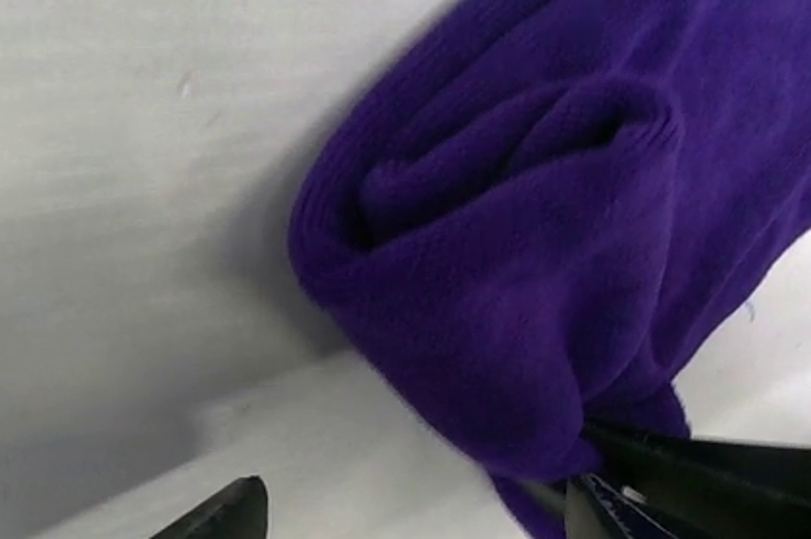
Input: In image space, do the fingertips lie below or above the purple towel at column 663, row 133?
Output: below
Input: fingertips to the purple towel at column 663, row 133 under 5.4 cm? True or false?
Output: false
